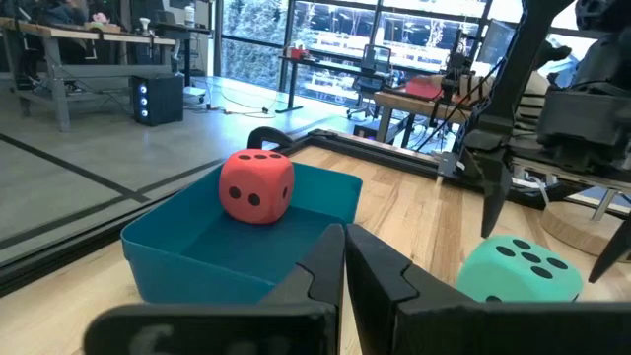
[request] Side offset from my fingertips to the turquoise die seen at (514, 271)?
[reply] Right: 16.3 cm.
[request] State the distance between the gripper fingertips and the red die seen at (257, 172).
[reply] 29.6 cm.
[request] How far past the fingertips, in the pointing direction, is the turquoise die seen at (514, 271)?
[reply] 13.9 cm.
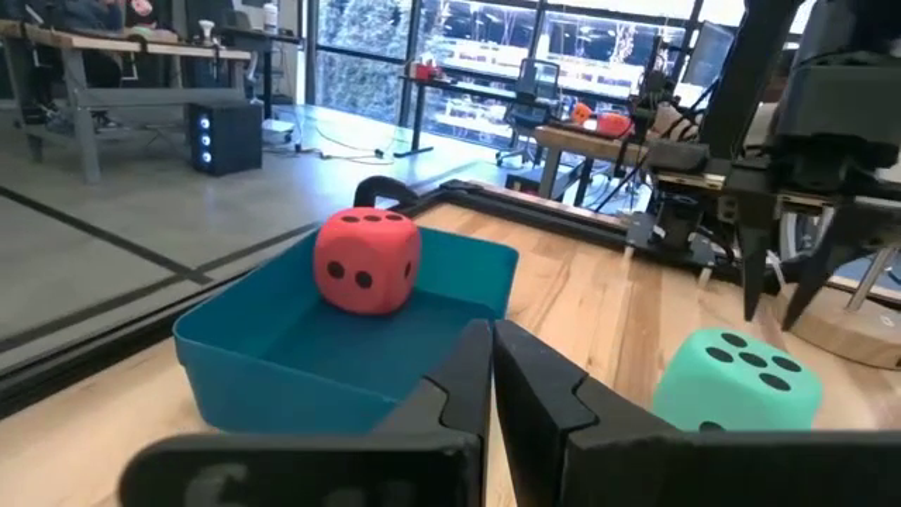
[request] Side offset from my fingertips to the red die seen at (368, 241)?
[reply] Left: 8.4 cm.
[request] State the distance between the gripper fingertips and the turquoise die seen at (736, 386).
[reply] 24.2 cm.
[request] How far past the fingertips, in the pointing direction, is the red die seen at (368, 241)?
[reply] 27.5 cm.
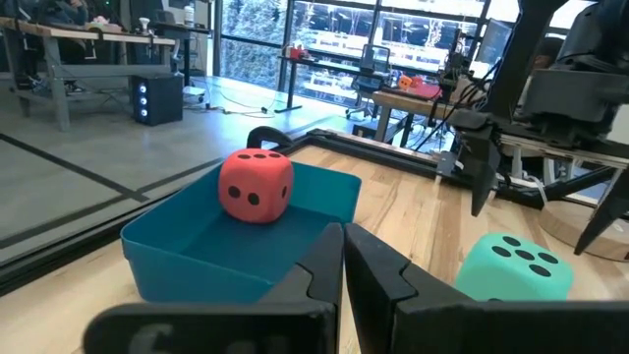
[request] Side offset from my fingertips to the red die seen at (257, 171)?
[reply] Left: 8.4 cm.
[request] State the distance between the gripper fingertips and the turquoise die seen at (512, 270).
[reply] 24.3 cm.
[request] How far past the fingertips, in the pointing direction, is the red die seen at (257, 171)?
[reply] 27.5 cm.
